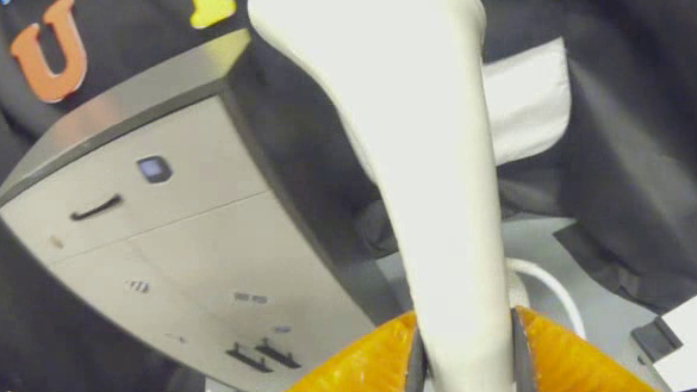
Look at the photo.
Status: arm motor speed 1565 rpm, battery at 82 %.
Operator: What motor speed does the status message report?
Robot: The reported arm motor speed is 1565 rpm.
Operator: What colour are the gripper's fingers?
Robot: Orange with dark edges
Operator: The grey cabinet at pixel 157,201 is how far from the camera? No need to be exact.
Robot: About 45 centimeters.
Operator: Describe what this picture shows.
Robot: A gripper with orange fingers holds a long white object in front of a grey cabinet-like box, dark fabric and colourful letters.
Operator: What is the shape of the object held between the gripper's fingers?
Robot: It is long and rounded, and it widens towards the top of the picture.
